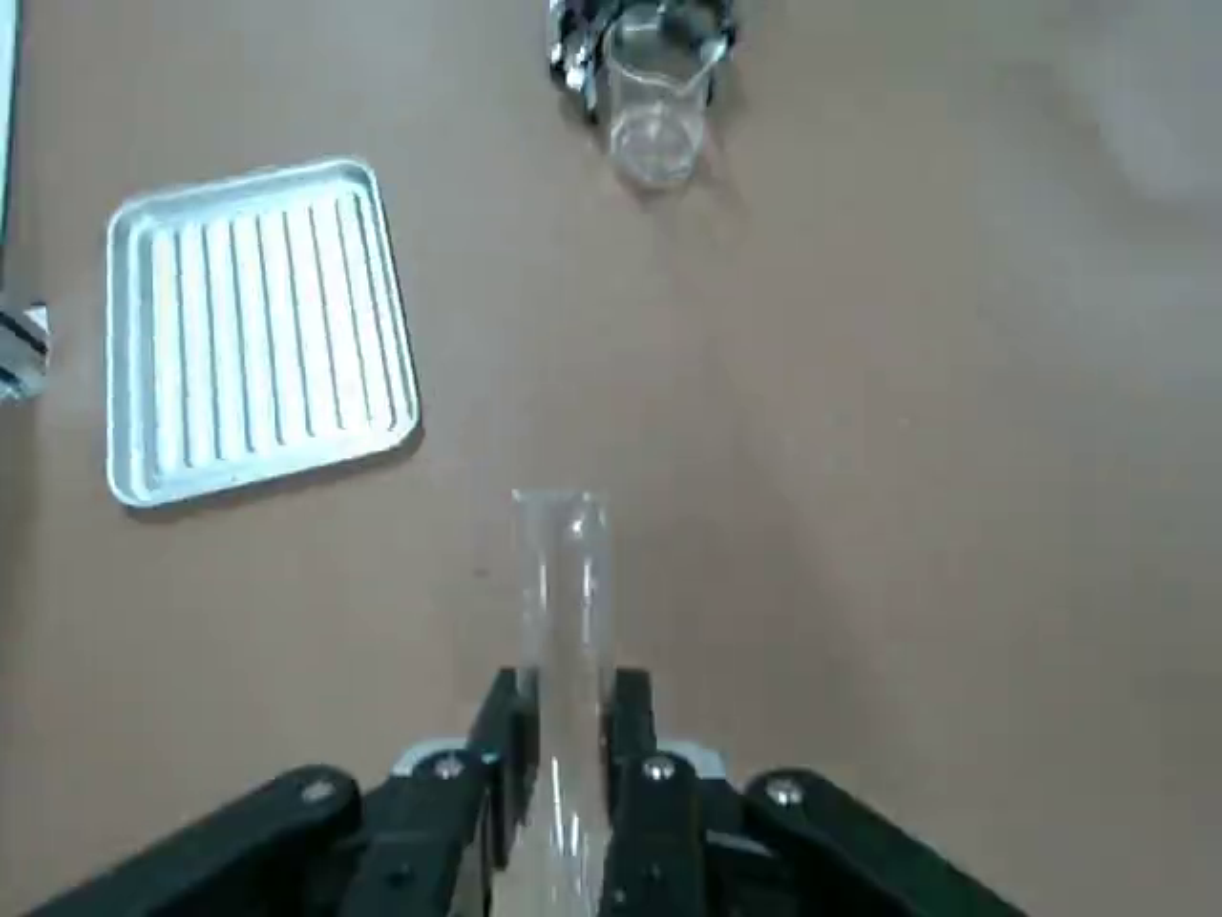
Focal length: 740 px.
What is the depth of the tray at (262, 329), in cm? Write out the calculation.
True size ≈ 20.4 cm
Edges: (105, 359), (401, 302)
Apparent size = √((401 - 105)² + (359 - 302)²) = 301 px
Depth = focal length · true size / apparent size = 740 · 20.4 / 301 = 50.2 cm
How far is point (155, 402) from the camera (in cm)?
49.3
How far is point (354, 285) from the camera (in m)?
0.534
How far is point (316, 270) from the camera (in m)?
0.539
